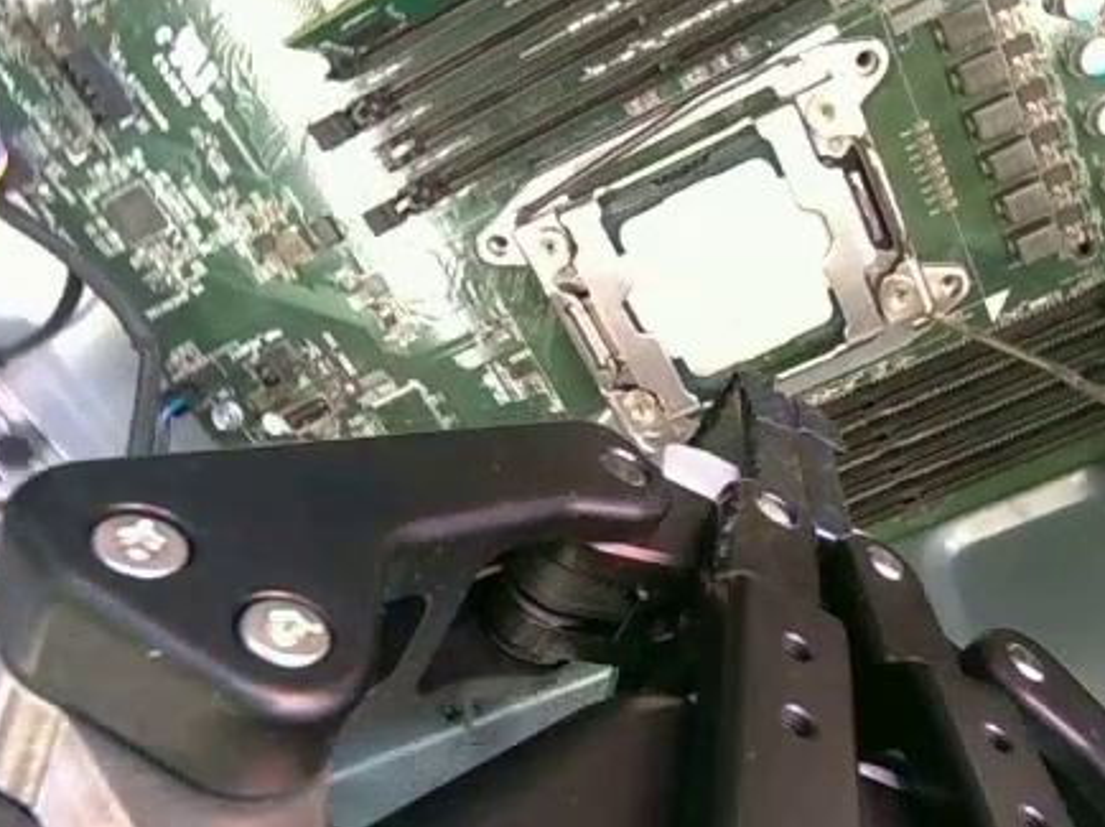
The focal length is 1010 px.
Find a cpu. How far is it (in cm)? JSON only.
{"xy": [726, 260], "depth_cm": 23.5}
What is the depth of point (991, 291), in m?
0.247
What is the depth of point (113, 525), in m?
0.070
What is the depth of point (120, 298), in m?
0.240
